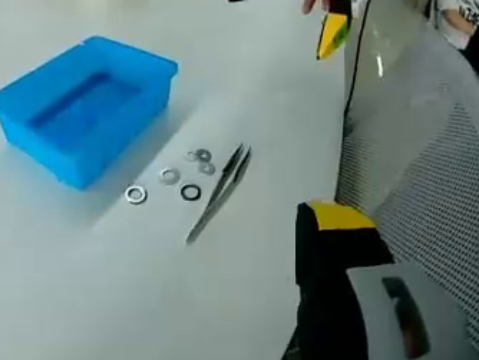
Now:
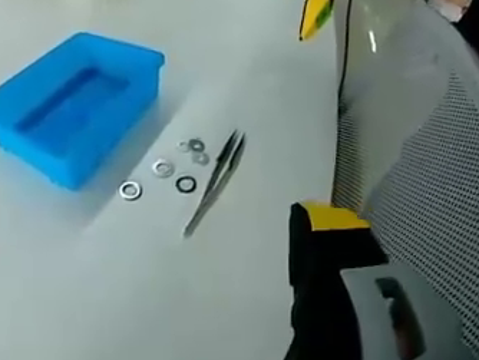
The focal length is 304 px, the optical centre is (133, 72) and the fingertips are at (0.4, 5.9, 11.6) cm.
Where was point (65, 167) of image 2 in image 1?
[73, 166]
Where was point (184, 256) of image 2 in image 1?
[187, 261]
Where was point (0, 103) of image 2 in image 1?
[12, 99]
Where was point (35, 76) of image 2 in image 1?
[47, 75]
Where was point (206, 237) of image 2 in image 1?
[209, 244]
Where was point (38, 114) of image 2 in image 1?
[48, 112]
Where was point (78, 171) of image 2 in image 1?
[85, 171]
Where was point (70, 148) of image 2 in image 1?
[80, 148]
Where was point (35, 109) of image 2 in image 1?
[46, 108]
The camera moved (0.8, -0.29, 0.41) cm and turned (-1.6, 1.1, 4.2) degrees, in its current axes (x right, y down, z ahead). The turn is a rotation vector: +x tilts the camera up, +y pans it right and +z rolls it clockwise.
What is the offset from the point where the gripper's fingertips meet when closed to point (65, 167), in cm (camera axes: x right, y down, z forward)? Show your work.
In image 1: (73, 166)
Lens distortion: too large to triangulate
Estimated depth ≈ 21.9 cm
Right of the camera ≈ -5.2 cm
Down from the camera ≈ 7.2 cm
Offset = (right, down, depth) - fingertips = (-5.2, 7.2, 21.9) - (0.4, 5.9, 11.6) = (-5.6, 1.3, 10.3) cm
Between the fingers? no
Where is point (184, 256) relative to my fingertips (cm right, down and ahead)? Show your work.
In image 1: (187, 261)
Lens distortion: too large to triangulate
Estimated depth ≈ 19.2 cm
Right of the camera ≈ 3.8 cm
Down from the camera ≈ 13.6 cm
Offset = (right, down, depth) - fingertips = (3.8, 13.6, 19.2) - (0.4, 5.9, 11.6) = (3.4, 7.7, 7.6) cm
Between the fingers? no
